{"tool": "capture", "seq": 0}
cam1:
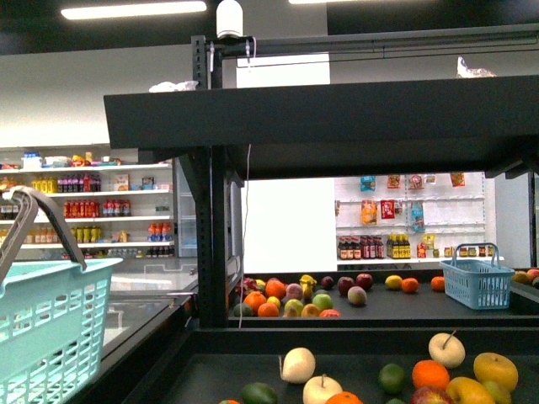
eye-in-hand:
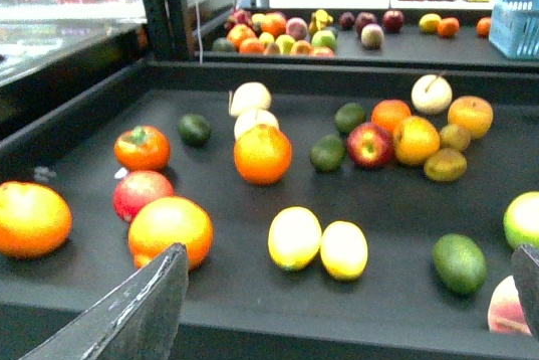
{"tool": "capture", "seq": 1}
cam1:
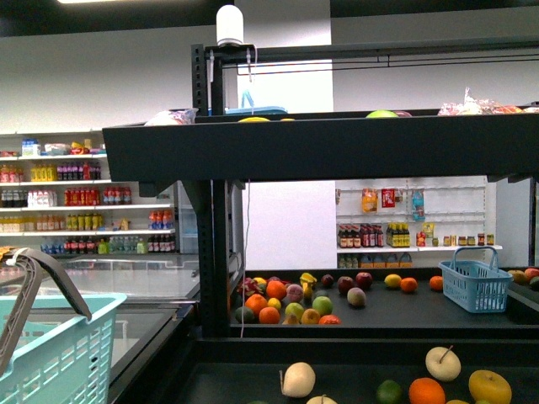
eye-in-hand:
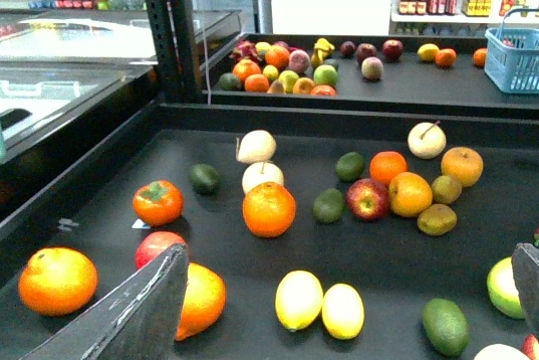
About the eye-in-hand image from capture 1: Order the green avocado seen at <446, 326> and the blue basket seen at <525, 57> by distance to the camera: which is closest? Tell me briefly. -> The green avocado, by the look of it.
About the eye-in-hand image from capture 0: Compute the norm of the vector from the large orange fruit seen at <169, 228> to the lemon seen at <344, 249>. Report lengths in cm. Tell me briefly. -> I get 20.5 cm.
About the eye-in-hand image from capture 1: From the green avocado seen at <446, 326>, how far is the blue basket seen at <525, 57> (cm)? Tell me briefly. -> 108.0 cm
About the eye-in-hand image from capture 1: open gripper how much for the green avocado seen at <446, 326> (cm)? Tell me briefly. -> Something like 5.8 cm.
